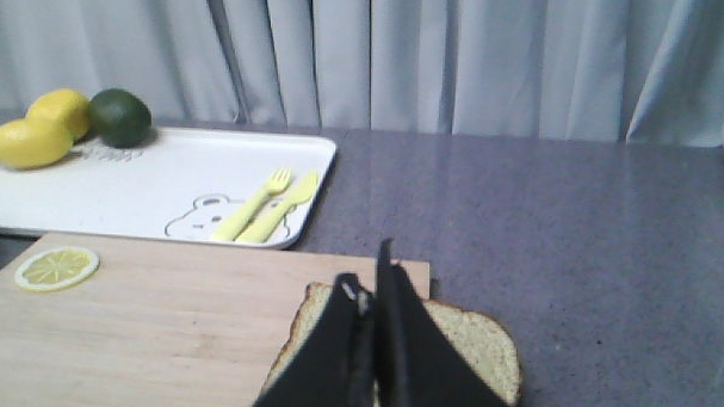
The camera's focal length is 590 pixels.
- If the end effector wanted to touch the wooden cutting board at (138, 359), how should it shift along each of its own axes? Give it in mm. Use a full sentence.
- It's 145mm to the left, 183mm down and 207mm forward in the gripper's frame.
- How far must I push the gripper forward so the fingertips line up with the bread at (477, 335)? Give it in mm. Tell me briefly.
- 214mm or so.
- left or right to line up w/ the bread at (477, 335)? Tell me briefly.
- My answer: right.
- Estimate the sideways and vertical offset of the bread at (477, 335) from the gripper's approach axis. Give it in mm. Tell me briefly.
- The gripper should go 70mm to the right and 169mm down.
